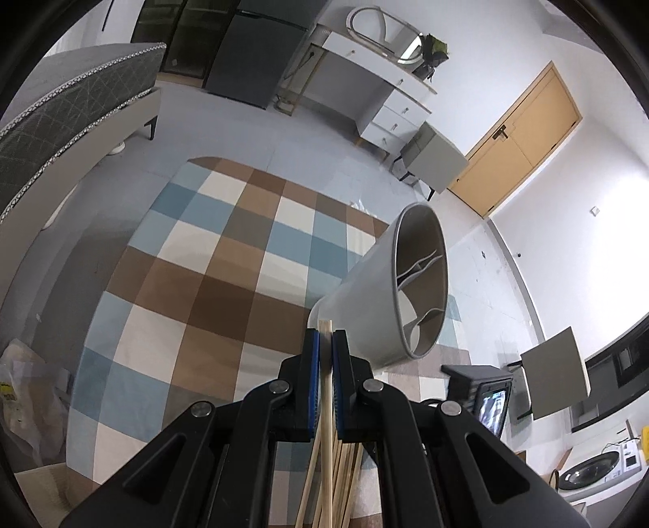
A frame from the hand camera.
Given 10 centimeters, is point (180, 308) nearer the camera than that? nope
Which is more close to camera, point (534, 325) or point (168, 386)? point (168, 386)
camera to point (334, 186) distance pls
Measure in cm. 118.3 centimeters
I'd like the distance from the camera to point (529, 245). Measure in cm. 207.5 centimeters
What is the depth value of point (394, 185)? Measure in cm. 159.9 centimeters
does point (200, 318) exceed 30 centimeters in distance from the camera nope
